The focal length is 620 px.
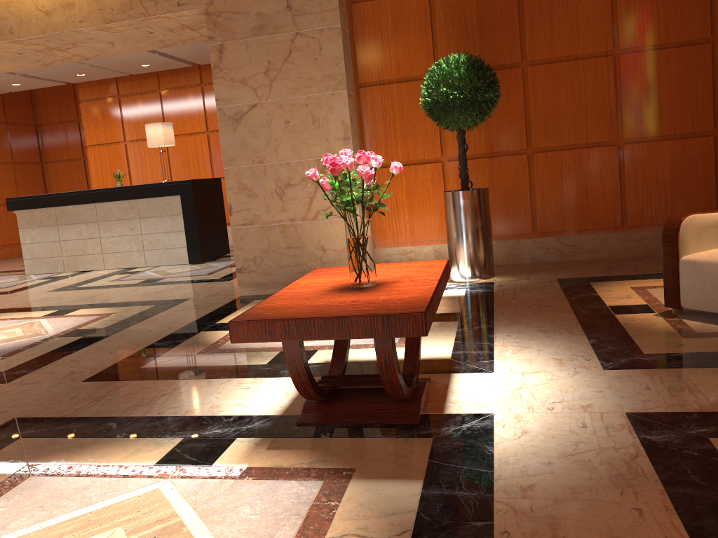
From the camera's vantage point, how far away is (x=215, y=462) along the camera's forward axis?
2.33 meters

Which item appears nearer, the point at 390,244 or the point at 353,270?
the point at 353,270

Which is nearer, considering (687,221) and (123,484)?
(123,484)

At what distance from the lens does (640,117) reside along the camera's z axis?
5600mm

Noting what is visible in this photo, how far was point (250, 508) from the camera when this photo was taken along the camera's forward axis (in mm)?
1981

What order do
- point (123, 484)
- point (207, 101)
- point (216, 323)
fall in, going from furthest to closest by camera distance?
1. point (207, 101)
2. point (216, 323)
3. point (123, 484)

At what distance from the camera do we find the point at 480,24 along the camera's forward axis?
19.0 feet

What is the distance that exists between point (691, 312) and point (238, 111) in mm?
4282

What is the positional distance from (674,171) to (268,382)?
14.2ft

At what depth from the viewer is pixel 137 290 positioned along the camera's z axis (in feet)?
21.9

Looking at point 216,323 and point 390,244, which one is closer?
point 216,323

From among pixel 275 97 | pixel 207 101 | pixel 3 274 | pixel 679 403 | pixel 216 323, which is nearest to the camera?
pixel 679 403

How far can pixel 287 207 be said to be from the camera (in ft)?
19.9

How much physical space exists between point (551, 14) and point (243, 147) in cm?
313

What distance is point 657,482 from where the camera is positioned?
190cm

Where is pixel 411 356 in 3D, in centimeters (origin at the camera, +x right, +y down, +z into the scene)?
(25, 54, 295)

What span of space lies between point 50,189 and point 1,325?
28.9ft

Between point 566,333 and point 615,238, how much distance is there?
103 inches

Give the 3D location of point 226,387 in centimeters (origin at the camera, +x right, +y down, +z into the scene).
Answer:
(-68, 74, 318)

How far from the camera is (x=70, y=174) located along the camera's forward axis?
518 inches

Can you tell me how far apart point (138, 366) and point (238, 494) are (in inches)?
74.6

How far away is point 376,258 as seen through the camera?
20.8 feet

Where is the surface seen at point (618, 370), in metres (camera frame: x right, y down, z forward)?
(1.21, 0.59, 2.89)
